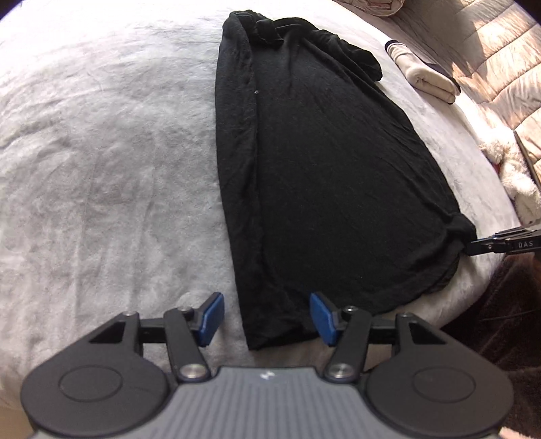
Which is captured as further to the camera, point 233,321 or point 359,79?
point 359,79

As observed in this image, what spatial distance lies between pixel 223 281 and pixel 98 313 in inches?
3.61

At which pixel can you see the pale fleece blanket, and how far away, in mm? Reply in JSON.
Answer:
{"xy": [102, 152], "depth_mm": 177}

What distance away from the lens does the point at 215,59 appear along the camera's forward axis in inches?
10.45

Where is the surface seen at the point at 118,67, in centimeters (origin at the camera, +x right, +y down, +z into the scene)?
(-18.1, -21.1, 21.8)

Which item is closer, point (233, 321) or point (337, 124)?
point (233, 321)

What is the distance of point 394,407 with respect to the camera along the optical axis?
0.043 meters

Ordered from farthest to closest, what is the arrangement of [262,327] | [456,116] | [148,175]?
[456,116] > [148,175] > [262,327]

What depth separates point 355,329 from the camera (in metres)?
0.082

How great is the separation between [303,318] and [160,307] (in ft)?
0.325

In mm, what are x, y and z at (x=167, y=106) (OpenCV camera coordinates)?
(-99, -133, 216)

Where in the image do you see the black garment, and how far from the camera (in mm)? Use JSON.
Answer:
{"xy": [322, 162], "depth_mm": 234}

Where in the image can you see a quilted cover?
(500, 67)

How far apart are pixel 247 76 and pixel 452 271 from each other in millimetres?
331

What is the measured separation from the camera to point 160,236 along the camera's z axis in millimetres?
171

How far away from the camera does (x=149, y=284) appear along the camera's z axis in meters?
0.156

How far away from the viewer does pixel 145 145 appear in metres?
0.192

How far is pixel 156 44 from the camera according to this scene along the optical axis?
0.253 metres

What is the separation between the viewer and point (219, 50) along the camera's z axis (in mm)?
269

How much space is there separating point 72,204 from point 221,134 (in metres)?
0.142
